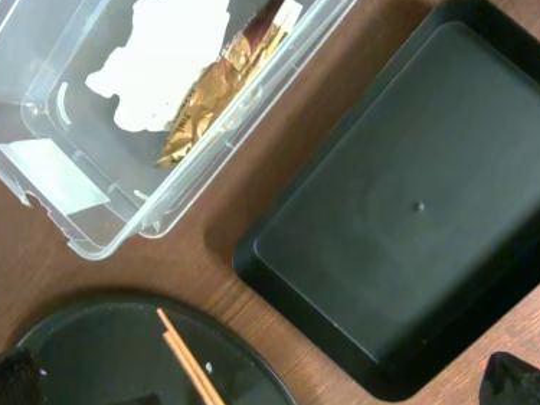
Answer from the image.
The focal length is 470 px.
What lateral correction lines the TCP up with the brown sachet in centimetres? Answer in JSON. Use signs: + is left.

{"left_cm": 2}

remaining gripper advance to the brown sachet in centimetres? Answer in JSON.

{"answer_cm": 31}

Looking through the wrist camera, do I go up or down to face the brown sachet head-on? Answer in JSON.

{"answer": "up"}

